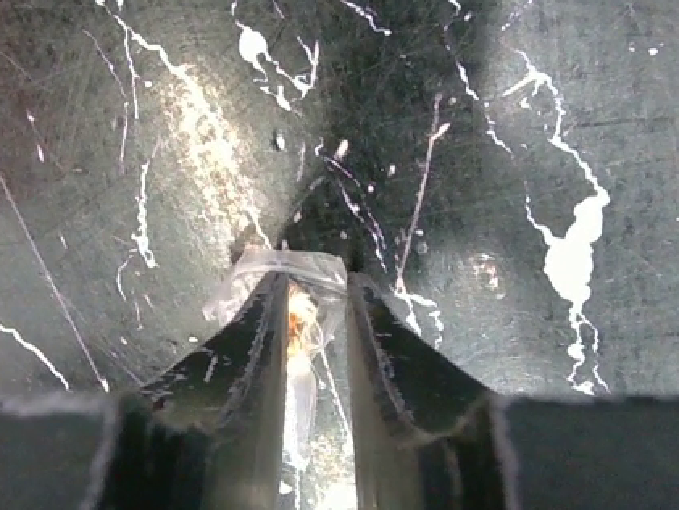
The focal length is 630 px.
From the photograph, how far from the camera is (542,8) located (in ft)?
0.391

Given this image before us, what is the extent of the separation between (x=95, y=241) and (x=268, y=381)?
0.062m

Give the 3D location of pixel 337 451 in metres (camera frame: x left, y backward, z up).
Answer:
(0.001, -0.180, -0.054)

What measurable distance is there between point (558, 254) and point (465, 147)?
0.034 meters

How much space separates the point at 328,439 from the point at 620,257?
0.090 meters

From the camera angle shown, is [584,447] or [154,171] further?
[154,171]

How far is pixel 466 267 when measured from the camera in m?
0.148

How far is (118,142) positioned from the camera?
13.9 cm

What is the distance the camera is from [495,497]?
4.7cm

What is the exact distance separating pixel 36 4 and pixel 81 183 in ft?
0.132

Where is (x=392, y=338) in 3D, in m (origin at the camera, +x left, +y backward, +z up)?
(-0.009, -0.104, -0.013)

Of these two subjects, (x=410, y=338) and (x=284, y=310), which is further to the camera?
(x=284, y=310)

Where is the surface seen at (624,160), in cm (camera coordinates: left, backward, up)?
(-6.0, -13.3, 2.0)

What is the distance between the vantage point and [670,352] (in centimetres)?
15.6

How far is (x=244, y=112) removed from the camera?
0.134 meters

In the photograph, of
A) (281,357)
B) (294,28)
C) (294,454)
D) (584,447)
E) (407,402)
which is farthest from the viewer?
(294,454)

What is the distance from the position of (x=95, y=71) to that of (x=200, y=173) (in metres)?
0.031

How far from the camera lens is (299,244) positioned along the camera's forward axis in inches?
5.85

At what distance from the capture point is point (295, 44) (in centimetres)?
12.6

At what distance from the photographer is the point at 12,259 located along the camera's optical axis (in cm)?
15.6

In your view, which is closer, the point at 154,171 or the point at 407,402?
the point at 407,402

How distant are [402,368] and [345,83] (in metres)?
0.064

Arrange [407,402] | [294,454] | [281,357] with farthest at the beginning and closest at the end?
[294,454] > [281,357] > [407,402]
